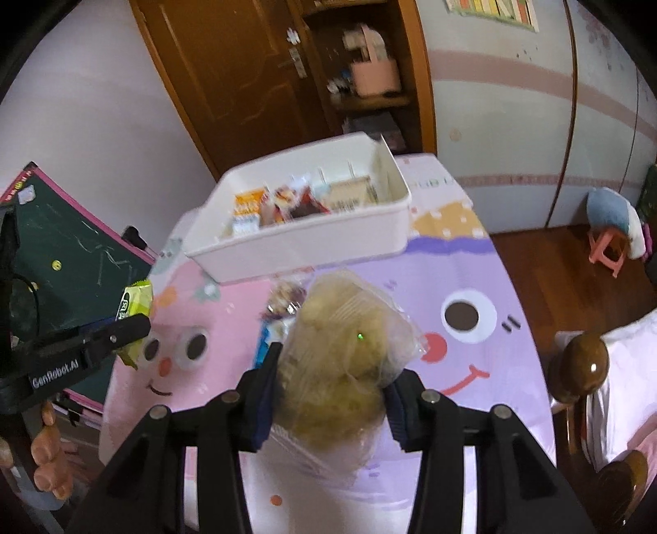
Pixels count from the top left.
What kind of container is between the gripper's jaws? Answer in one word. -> bag
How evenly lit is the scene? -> Unevenly, with bright and shadowed areas
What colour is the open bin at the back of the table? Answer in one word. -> white
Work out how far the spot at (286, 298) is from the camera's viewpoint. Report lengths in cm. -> 28.7 cm
